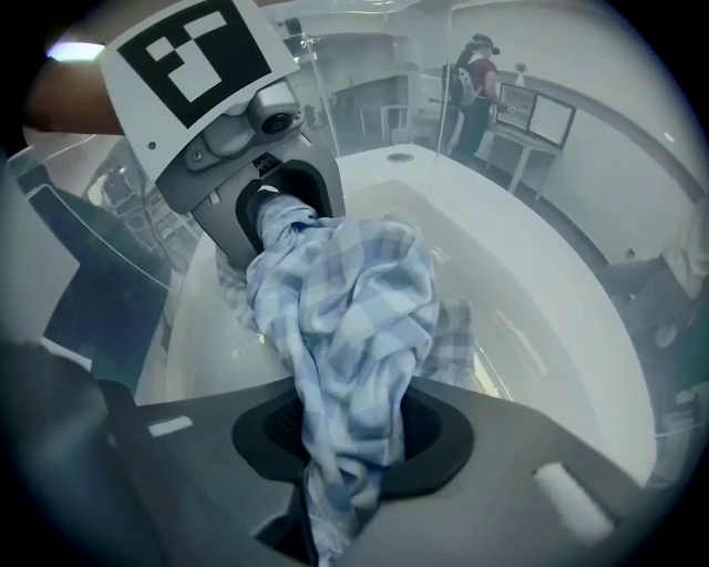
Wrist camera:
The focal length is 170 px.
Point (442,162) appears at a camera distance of 62 centimetres.
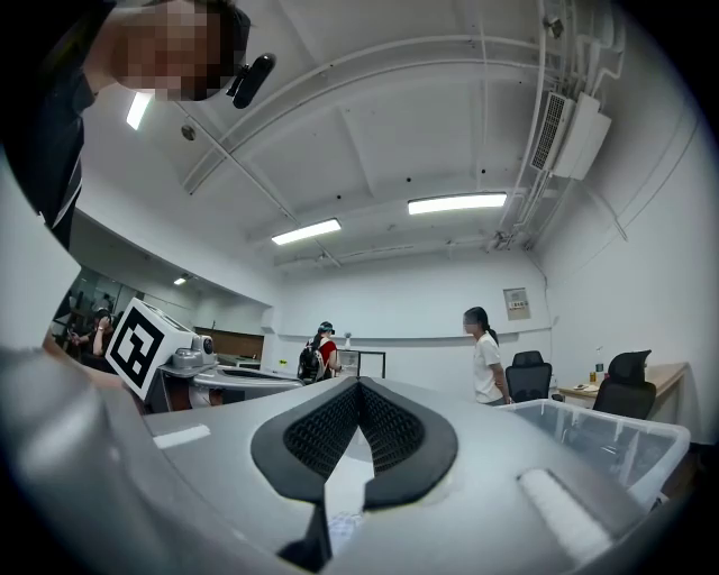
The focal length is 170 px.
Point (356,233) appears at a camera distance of 302 centimetres.
